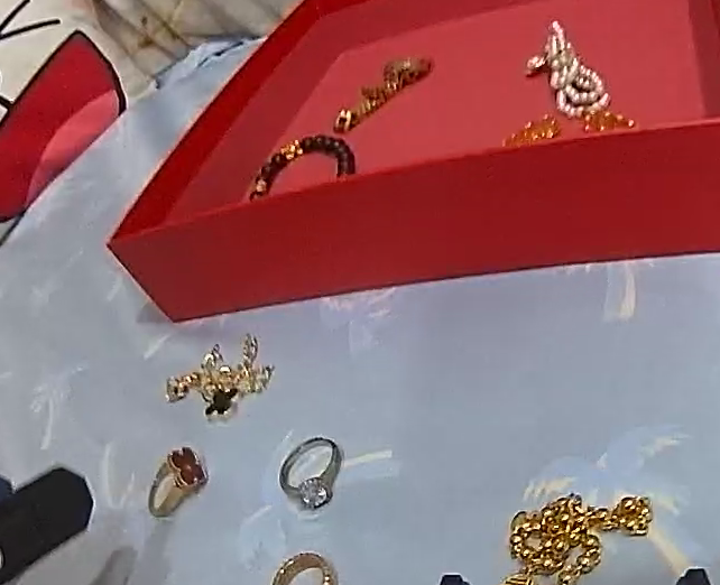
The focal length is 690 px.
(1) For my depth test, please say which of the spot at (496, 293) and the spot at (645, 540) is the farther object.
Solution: the spot at (496, 293)
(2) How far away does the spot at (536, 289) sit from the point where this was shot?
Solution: 21.3cm
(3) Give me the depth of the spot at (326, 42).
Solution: 43.5cm
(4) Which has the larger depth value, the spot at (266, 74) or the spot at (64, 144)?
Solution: the spot at (64, 144)
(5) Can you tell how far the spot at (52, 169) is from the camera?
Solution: 56.1cm
